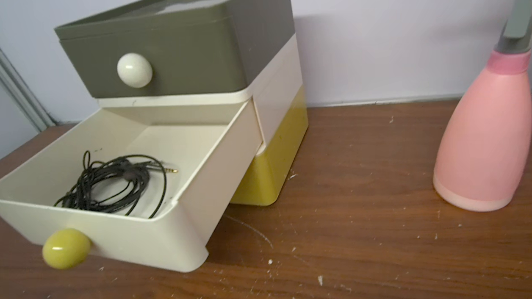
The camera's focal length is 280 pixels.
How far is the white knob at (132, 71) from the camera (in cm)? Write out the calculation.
Actual size ≈ 3.0 cm
Edge pixels: (123, 81), (146, 58)
Size in pixels = √((146 − 123)² + (81 − 58)²) = 33 px
Distance from the camera = focal length × actual size / size in pixels = 280 × 3.0 / 33 = 25.5 cm
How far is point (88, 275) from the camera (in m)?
0.344
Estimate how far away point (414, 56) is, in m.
0.493
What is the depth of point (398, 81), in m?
0.524
